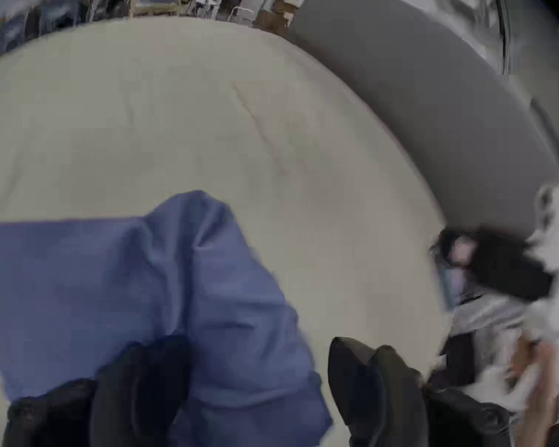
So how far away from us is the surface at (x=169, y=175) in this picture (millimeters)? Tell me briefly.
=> In this image, the depth of the surface at (x=169, y=175) is roughly 181 mm.
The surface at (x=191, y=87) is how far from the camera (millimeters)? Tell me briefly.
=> The camera is separated from the surface at (x=191, y=87) by 272 mm.
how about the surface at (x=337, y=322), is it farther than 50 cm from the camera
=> No.
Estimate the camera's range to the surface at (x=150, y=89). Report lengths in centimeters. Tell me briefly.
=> From where the picture was taken, the surface at (x=150, y=89) is about 23.2 cm away.
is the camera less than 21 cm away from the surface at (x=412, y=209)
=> No.
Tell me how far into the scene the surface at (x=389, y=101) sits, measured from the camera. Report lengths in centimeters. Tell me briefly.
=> In this image, the depth of the surface at (x=389, y=101) is roughly 62.7 cm.
